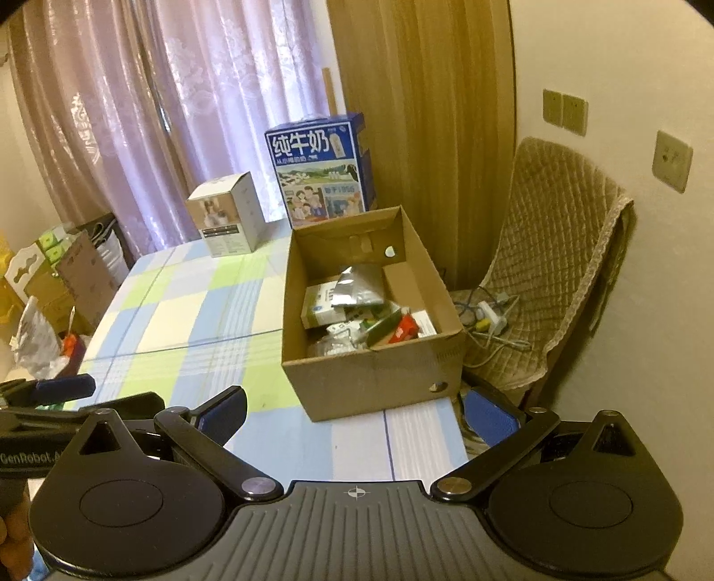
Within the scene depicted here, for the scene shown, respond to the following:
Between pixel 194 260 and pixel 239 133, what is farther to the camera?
pixel 239 133

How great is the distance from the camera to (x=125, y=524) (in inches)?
1.52

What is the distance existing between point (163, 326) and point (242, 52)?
1.281 metres

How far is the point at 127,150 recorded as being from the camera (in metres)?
1.260

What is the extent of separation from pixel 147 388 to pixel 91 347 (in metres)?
0.287

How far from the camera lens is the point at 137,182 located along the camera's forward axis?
4.503ft

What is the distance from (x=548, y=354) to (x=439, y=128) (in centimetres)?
65.7

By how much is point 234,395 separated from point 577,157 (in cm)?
77.6

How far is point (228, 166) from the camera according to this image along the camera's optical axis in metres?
1.471

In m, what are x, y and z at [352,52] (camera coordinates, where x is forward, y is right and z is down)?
(0.631, -0.001, -0.616)

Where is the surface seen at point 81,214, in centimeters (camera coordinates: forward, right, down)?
(141.8, -158.9, -55.3)

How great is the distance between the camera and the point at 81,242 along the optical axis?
3.741ft

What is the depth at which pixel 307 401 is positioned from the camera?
41.5 centimetres

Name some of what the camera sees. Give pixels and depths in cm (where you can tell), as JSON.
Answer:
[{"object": "green wrapper", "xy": [381, 328], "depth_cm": 52.9}, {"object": "small white product box", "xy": [230, 214], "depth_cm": 73.3}, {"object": "blue milk carton case", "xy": [321, 167], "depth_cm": 71.8}, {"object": "red packet", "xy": [403, 333]}, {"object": "quilted chair", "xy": [549, 250], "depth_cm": 71.9}, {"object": "open cardboard box", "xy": [371, 379], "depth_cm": 39.6}]

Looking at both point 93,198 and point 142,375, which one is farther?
point 93,198

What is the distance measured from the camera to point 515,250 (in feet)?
2.917

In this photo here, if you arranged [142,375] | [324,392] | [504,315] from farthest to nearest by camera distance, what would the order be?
[504,315] > [142,375] > [324,392]

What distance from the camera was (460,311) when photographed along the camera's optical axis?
977 millimetres
